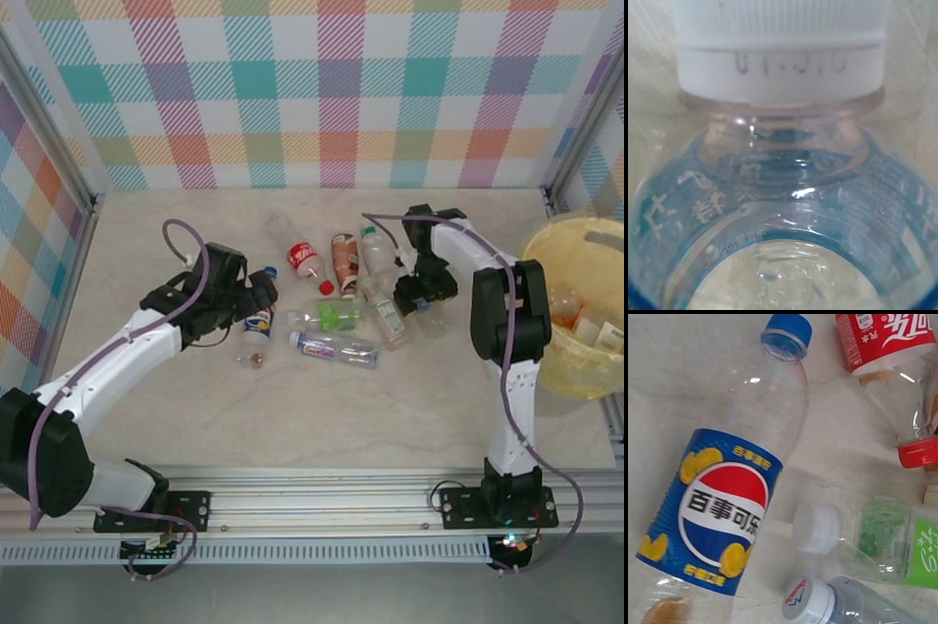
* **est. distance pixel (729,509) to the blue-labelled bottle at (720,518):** 0.7 centimeters.
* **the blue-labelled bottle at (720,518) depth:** 18.5 centimeters.
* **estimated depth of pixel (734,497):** 19.0 centimeters.
